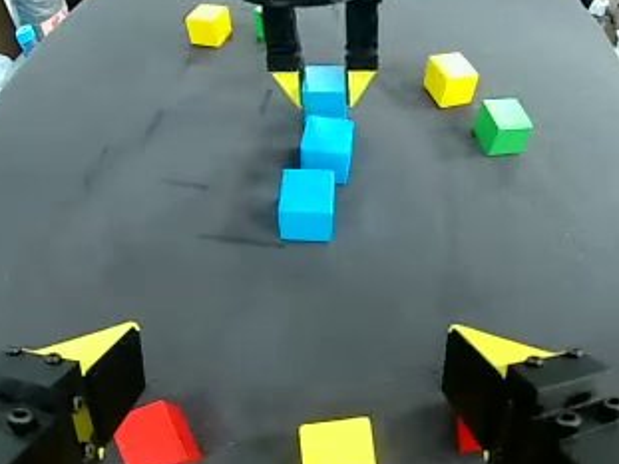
Q: Moving sideways at a steady speed, the small yellow cube at column 207, row 20 would exit the picture slowest by heading which way, left or right?
A: right
Q: Of the two sideways gaps around the small yellow cube at column 207, row 20, is the gap to the left border the larger one?
A: no
Q: With one ping from a sonar on the camera, would it pick up the echo off the blue cube at column 305, row 208 before the one off the small yellow cube at column 207, row 20?
A: yes
Q: With x increasing to the right across the image, is the x-coordinate of the blue cube at column 305, row 208 less than that of the small red cube at column 156, row 439?
A: no
Q: For the small red cube at column 156, row 439 to have a larger x coordinate than the blue cube at column 305, row 208, which way must the x-axis increase across the image: right or left?
A: left
